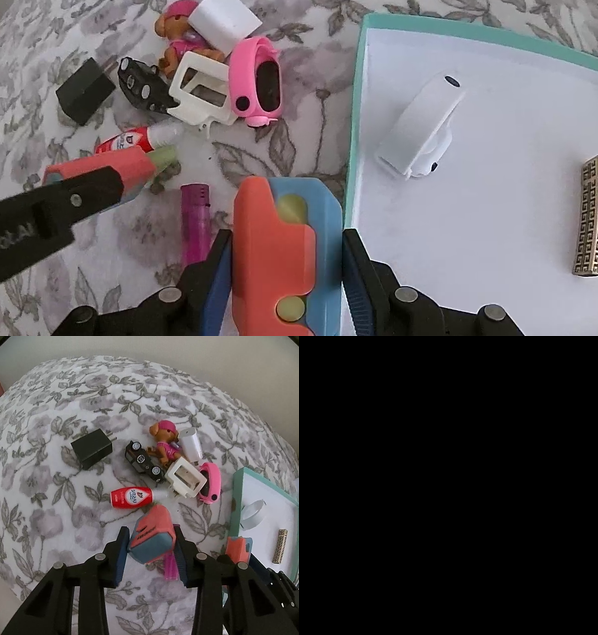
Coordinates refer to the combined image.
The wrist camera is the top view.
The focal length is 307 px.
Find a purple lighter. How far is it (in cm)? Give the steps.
Position in the image: (194, 220)
Opposite edges: (181, 225), (212, 224)
Size in pixels = √((212 - 181)² + (225 - 224)²) = 31 px
Physical size ≈ 1.9 cm
Distance = focal length × physical size / size in pixels = 307 × 1.9 / 31 = 18.8 cm
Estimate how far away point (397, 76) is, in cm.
19.2
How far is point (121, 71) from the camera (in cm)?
21.2
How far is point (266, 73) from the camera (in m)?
0.206
